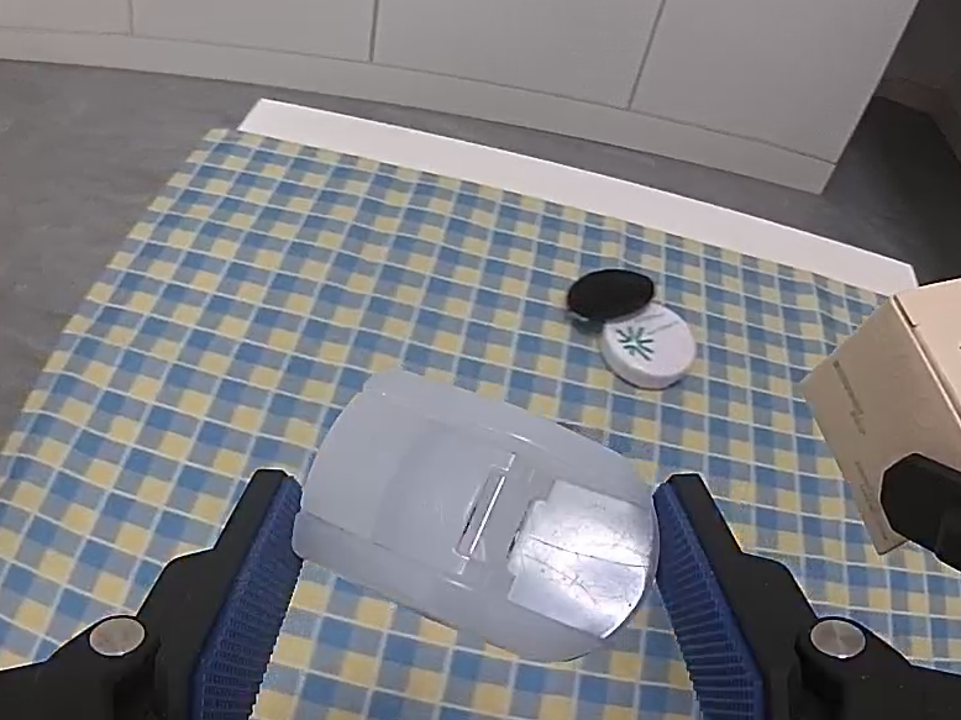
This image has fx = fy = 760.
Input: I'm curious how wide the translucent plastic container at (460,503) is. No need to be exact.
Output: 3 cm
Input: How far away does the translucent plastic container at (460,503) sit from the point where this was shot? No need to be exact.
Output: 11 cm
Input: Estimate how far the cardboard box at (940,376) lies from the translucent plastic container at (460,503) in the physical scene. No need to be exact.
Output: 11 cm
